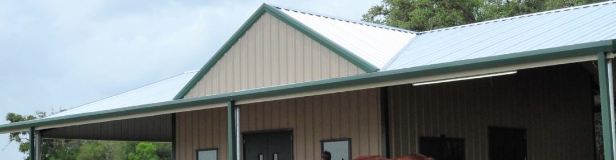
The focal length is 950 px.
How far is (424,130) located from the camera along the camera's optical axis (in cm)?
1566

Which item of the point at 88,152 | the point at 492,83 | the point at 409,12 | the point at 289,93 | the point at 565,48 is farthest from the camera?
the point at 88,152

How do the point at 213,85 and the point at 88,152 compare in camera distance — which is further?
the point at 88,152

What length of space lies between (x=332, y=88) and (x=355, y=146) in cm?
252

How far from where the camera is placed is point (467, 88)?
54.7ft

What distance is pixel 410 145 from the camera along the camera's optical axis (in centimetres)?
1541

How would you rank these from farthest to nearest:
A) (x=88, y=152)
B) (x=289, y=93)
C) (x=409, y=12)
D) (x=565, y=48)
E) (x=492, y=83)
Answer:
(x=88, y=152), (x=409, y=12), (x=492, y=83), (x=289, y=93), (x=565, y=48)

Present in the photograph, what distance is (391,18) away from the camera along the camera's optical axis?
33.1 m

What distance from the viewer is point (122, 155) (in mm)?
75501

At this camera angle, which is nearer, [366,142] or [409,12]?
[366,142]

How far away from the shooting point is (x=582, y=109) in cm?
2024

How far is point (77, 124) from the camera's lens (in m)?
18.4

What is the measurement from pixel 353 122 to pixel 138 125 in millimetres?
8124

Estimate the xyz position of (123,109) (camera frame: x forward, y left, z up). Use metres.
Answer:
(16.66, 3.14, -0.52)

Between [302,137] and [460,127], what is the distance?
2.77 metres

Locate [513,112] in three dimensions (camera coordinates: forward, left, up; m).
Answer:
(17.68, -3.88, -0.62)

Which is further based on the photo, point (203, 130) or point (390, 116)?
point (203, 130)

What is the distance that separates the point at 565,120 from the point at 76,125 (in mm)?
9874

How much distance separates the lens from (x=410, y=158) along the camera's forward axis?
12529mm

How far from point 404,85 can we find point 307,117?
6.29 ft

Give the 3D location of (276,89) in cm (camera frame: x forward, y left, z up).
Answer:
(1388, 45, -14)

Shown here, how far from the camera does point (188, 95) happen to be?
58.1 feet

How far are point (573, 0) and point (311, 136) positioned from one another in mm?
13780
